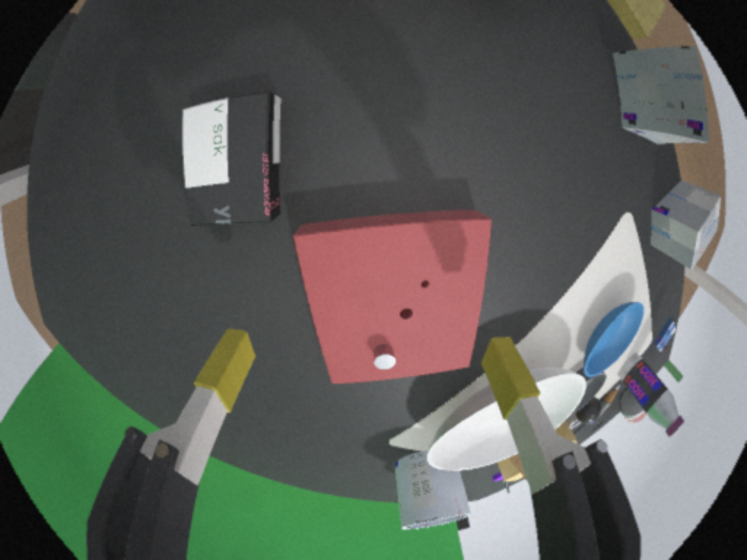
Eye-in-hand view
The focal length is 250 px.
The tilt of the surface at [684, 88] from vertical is 0 deg.
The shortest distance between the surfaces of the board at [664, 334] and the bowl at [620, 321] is 19.0 cm.
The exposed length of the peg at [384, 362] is 0.8 cm.
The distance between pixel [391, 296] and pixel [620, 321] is 24.6 cm.
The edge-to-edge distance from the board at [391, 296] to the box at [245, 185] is 1.1 cm.
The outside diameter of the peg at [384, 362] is 1.1 cm.
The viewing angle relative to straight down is 28 deg.
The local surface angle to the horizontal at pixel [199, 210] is 0 deg.
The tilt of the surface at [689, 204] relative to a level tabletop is 90 deg.
